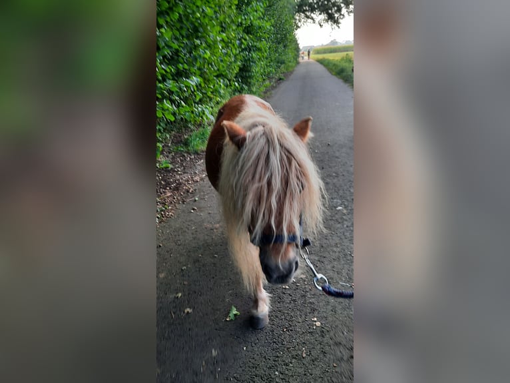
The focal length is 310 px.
Question: Any idea how wide the shetland pony at (263, 193) is in centimetres?
Answer: My estimate is 39.4 cm.

